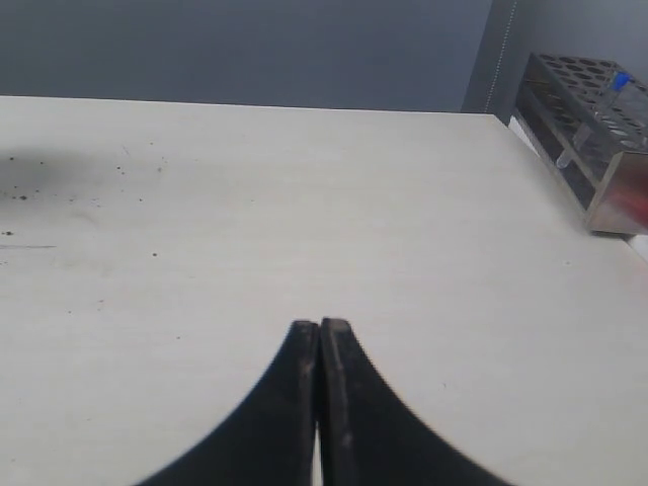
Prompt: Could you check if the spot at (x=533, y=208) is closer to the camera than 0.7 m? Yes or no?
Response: Yes

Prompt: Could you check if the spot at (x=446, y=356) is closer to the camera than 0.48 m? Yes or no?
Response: Yes

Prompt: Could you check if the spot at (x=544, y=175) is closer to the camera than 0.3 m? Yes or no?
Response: No

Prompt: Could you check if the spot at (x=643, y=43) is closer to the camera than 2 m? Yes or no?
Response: Yes

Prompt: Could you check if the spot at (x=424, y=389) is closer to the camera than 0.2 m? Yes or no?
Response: No

